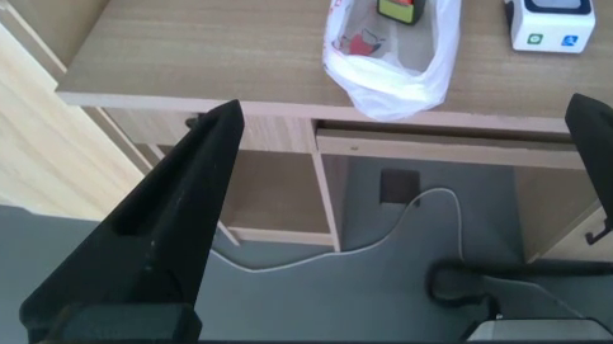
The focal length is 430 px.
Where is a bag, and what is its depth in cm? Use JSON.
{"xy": [399, 46], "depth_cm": 57.2}
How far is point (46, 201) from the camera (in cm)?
101.9
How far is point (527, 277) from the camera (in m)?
1.09
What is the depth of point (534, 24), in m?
0.53
